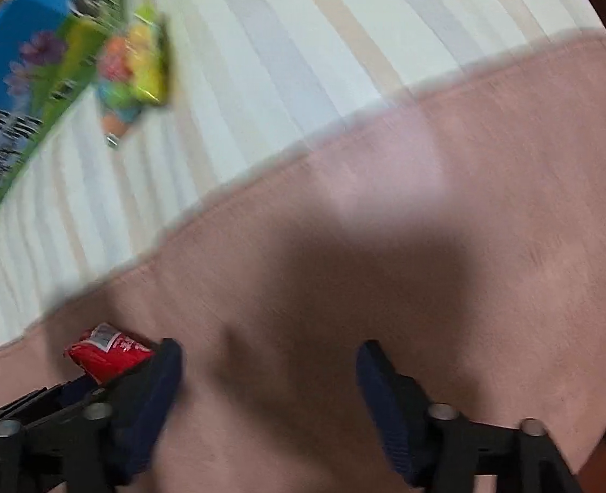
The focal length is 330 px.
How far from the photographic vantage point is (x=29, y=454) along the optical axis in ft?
0.16

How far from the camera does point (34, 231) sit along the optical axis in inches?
9.33

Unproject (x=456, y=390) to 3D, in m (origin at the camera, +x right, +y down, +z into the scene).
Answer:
(0.078, 0.070, 0.143)

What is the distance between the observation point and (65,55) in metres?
0.18

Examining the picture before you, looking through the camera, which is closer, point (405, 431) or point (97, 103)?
point (405, 431)

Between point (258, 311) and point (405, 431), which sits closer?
point (405, 431)

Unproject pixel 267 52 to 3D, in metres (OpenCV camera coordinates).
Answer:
(-0.016, -0.100, 0.150)

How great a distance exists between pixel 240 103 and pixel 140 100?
77 mm

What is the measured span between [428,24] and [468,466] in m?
0.17

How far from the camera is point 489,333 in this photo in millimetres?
142

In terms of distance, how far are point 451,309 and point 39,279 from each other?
1.069 ft

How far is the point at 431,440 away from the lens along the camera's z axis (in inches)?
2.70

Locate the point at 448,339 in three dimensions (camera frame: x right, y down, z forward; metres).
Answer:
(0.070, 0.043, 0.144)

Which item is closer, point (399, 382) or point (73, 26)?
point (399, 382)

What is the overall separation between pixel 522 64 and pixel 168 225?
213mm

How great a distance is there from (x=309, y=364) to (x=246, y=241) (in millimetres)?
71

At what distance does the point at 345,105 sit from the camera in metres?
0.14

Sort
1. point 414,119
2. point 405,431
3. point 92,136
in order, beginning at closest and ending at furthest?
1. point 405,431
2. point 414,119
3. point 92,136

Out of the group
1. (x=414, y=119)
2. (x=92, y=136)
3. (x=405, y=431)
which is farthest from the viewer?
(x=92, y=136)

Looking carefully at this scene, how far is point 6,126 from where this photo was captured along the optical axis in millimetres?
201

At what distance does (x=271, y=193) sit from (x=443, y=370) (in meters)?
0.12

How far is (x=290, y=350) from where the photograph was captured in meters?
0.17

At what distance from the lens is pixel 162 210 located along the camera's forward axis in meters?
0.18
